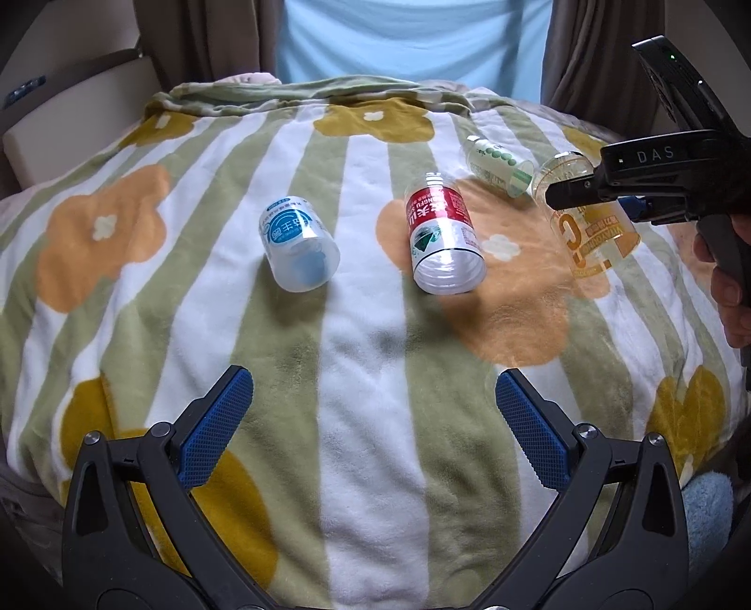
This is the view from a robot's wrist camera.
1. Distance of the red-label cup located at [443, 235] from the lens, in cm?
22.9
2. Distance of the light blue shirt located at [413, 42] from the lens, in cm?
79.8
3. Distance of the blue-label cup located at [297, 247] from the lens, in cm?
22.4
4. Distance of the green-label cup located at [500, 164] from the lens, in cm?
34.7
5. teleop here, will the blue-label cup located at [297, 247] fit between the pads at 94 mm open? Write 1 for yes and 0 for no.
1
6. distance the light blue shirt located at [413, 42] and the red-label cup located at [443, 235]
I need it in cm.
105.3
